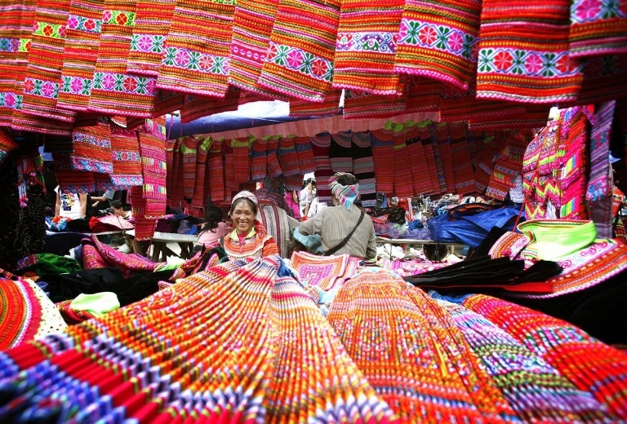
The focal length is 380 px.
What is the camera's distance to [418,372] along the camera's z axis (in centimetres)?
73

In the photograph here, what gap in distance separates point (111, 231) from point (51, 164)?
3.06 metres

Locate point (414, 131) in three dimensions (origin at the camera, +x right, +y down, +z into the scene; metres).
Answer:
(1.31, -1.04, 4.97)

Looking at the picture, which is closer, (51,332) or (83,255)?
(51,332)

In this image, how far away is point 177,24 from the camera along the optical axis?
142 cm

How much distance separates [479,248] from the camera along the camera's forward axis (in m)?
1.87

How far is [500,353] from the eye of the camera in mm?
805

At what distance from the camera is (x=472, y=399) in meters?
0.66

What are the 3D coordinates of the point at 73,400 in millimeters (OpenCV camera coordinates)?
(-317, 249, 504)

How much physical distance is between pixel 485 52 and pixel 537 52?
0.41 ft

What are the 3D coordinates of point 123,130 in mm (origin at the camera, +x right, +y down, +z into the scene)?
(-1657, -716, 3344)

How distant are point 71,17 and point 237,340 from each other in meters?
1.79

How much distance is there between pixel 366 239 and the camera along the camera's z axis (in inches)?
187

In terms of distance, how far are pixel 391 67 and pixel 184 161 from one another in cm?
473

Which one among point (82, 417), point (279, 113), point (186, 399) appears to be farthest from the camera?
point (279, 113)

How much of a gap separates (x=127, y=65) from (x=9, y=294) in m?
0.95

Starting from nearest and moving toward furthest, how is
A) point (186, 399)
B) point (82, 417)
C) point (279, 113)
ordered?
point (82, 417), point (186, 399), point (279, 113)

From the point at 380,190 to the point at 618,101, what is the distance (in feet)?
13.1

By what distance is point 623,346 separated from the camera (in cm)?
88

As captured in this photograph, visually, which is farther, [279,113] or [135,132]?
[279,113]

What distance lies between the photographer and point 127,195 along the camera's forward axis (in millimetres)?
5348

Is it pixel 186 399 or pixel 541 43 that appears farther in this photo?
pixel 541 43

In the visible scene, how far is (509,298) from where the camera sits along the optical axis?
4.08 feet
